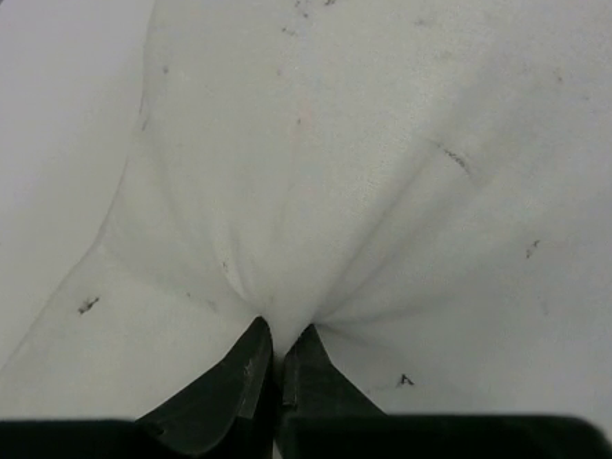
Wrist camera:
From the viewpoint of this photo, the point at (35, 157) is 43.2 centimeters away.
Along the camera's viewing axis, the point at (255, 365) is 10.5 centimeters out.
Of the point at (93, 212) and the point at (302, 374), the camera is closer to the point at (302, 374).
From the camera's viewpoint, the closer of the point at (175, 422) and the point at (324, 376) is the point at (175, 422).
